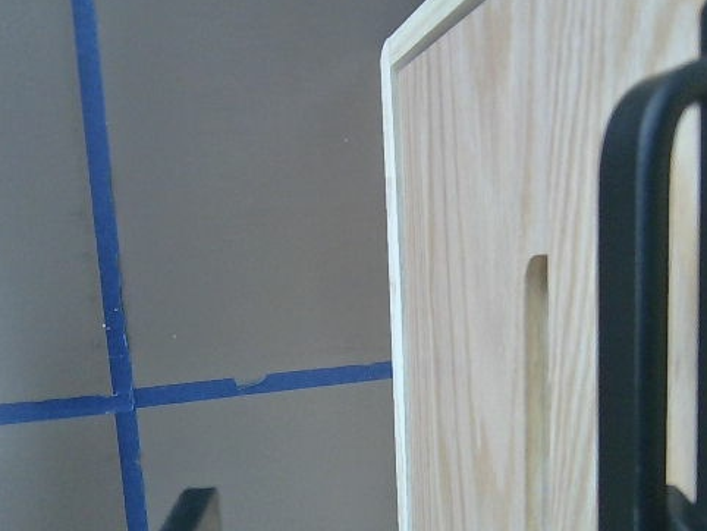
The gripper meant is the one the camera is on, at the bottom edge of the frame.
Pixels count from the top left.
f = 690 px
Q1. Is the handle positioned to the left or right of the gripper in this frame?
A) left
B) right
A1. B) right

Q2. To point my fingers straight at the handle, up or down in my image?
A) down
B) up
A2. B) up

